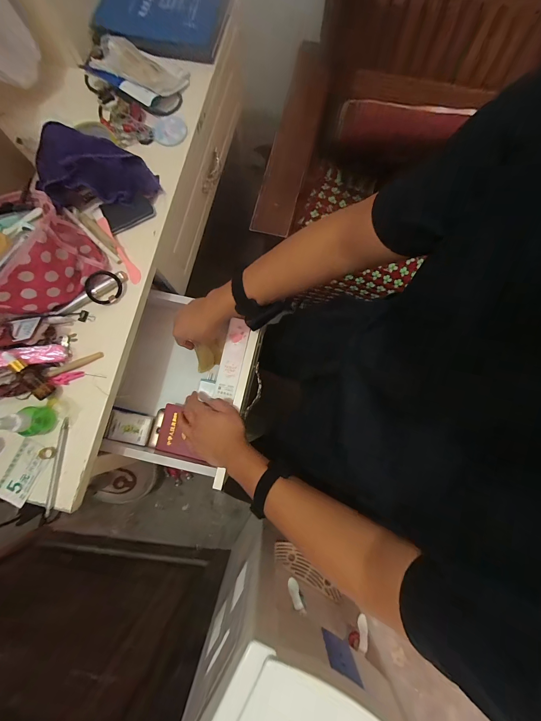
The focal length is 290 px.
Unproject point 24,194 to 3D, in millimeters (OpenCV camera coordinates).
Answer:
(-382, -258, 455)

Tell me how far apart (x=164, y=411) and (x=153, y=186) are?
1.351ft

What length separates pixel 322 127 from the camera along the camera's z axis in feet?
2.60

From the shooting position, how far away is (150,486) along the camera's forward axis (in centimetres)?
102.6

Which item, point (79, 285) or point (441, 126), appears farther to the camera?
point (441, 126)

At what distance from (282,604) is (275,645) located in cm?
10.8

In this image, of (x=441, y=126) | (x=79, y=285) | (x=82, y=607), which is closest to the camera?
(x=79, y=285)

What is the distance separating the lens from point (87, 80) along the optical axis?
1.827 ft

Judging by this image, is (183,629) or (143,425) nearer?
(143,425)

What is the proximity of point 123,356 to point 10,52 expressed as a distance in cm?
54.4

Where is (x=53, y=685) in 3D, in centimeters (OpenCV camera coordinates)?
(-40.3, 60.3, 54.3)

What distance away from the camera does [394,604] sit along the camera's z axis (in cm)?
26.3

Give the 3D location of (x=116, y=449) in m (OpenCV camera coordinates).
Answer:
(-0.280, 0.162, 0.533)

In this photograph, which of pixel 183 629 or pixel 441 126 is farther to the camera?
pixel 183 629

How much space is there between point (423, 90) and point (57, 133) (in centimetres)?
88.3

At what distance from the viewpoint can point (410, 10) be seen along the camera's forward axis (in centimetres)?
68.4

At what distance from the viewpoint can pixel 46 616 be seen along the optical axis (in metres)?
0.69

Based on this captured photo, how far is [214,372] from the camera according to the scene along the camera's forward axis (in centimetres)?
60.3

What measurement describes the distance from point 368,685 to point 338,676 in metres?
0.07

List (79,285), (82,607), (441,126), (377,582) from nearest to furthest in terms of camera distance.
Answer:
1. (377,582)
2. (79,285)
3. (441,126)
4. (82,607)

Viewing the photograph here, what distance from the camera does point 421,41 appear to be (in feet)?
2.48

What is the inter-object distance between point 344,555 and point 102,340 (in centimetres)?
46.2

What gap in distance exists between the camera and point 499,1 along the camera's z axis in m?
0.65
